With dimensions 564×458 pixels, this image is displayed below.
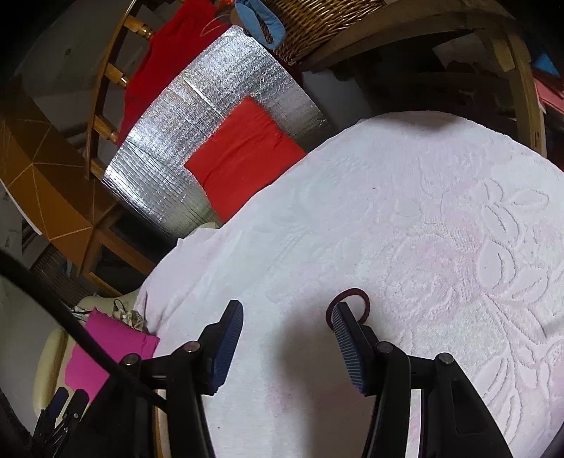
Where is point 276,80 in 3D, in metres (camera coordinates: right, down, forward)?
(-0.035, -0.681, 0.683)

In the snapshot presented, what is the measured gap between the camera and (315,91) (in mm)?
738

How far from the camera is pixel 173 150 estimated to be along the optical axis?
800mm

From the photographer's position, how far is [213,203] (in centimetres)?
80.4

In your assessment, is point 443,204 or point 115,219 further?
point 115,219

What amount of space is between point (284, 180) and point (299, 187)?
0.324 feet

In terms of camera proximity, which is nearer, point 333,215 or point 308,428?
point 308,428

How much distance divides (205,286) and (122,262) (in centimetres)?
70.0

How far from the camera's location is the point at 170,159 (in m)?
0.820

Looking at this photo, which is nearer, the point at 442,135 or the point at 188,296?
the point at 442,135

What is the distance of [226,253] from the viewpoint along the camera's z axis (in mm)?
548

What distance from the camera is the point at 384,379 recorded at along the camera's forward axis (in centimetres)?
6.1

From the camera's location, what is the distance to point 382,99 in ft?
2.285

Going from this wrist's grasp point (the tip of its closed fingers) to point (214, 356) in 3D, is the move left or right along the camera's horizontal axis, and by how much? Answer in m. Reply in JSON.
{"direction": "left", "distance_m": 0.028}

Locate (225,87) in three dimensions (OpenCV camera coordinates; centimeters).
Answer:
(-24.5, -65.1, 67.2)

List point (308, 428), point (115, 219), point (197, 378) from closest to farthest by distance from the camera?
point (197, 378) → point (308, 428) → point (115, 219)

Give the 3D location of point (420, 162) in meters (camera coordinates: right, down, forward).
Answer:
(0.216, -0.137, 0.279)

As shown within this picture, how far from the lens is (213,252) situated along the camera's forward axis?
1.996 ft

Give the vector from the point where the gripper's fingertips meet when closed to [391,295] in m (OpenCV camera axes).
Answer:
(0.111, 0.013, 0.077)

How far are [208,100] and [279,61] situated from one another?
33.1cm

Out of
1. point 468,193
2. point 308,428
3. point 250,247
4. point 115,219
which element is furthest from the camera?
point 115,219

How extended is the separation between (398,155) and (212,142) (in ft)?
2.373

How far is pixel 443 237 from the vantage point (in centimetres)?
19.6

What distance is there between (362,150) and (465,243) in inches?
12.55

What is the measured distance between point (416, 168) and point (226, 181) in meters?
0.654

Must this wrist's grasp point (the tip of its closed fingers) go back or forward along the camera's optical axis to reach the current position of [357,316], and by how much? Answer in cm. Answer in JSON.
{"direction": "forward", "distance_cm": 8.8}

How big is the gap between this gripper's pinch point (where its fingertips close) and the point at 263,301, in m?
0.212
